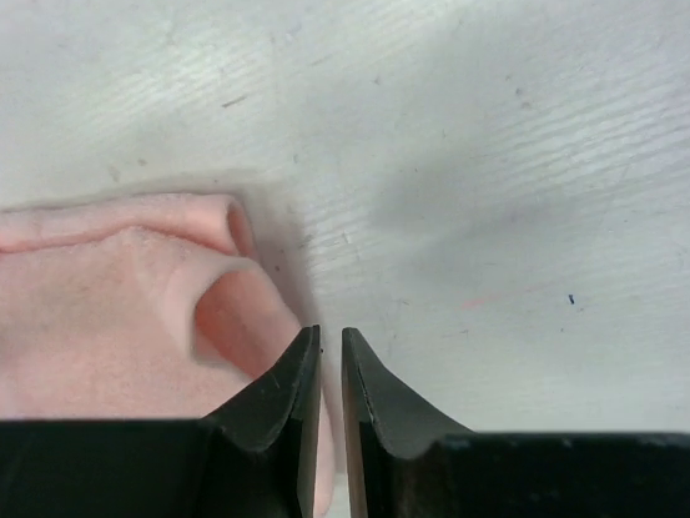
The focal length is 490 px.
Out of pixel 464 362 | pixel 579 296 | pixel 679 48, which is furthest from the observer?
pixel 464 362

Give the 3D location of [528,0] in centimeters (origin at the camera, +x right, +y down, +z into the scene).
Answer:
(5.4, -7.6, 14.8)

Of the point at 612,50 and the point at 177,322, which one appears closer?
the point at 612,50

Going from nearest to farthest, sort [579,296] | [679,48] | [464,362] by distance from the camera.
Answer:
1. [679,48]
2. [579,296]
3. [464,362]

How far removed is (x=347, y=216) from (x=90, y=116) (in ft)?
0.36

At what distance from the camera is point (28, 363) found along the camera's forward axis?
0.773ft

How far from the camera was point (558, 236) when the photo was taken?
174 mm

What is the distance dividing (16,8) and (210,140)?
0.09 m

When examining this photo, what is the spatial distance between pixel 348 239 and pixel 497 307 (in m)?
0.06

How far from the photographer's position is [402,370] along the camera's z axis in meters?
0.21

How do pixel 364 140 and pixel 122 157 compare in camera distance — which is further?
pixel 122 157

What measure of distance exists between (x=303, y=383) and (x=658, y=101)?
0.14 m

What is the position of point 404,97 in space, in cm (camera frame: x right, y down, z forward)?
(2.0, -5.3, 16.6)

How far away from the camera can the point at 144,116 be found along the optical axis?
0.619ft

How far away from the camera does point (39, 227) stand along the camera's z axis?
0.686 ft

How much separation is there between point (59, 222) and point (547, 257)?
0.647ft

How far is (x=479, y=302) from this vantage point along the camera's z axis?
0.19m

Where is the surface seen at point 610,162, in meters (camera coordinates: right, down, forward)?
(0.086, -0.031, 0.161)

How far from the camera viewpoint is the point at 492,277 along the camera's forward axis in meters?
0.18

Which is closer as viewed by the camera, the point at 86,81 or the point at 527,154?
the point at 527,154

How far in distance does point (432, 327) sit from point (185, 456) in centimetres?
17.2

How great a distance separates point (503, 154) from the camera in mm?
167

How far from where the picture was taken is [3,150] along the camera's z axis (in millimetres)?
209
